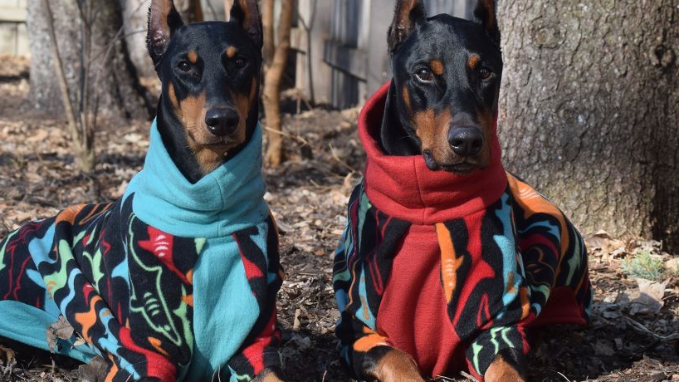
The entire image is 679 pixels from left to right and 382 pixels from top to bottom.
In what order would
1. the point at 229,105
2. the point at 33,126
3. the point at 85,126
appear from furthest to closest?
1. the point at 33,126
2. the point at 85,126
3. the point at 229,105

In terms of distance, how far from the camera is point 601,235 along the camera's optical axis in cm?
525

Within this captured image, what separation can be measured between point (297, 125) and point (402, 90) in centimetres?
491

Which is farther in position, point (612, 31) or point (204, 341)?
point (612, 31)

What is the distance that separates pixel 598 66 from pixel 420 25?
1.69m

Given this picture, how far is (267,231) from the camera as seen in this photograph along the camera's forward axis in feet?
11.8

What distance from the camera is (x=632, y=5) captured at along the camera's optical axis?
4996 millimetres

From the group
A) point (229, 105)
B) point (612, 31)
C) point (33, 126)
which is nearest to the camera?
point (229, 105)

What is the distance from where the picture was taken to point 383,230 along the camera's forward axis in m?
3.67

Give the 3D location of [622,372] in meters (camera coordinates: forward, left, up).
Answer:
(3.96, -1.05, -0.67)

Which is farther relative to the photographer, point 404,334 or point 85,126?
point 85,126

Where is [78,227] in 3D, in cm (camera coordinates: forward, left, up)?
(396, 99, -14)

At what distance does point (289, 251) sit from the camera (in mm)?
5395

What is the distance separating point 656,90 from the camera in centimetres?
509

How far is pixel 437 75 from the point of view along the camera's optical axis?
3.52 metres

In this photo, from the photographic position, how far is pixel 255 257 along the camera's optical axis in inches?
138

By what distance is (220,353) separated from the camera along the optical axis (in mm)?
3553

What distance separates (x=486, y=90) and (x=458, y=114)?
20 cm

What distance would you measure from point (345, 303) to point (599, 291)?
150 centimetres

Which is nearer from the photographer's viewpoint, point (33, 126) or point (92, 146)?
point (92, 146)

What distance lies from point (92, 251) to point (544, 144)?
2.43 meters

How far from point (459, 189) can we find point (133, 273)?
112 centimetres

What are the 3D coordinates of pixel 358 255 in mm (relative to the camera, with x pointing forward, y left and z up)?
(3797, -67, -231)
